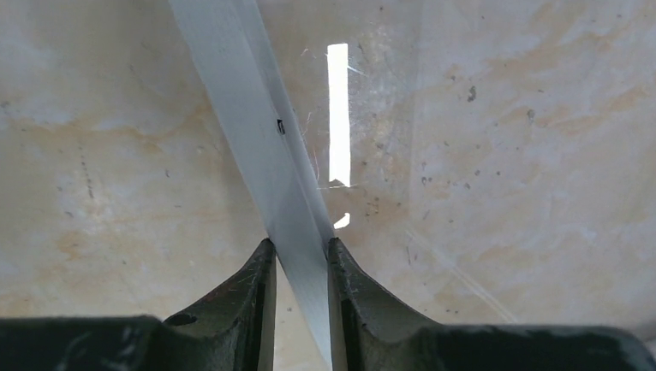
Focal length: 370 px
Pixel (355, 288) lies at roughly 9 cm from the camera.
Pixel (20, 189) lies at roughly 14 cm from the camera.
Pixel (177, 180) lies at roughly 15 cm from the camera.
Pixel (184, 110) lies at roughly 14 cm from the camera.
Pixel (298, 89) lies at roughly 14 cm from the camera.
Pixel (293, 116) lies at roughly 14 cm from the camera.
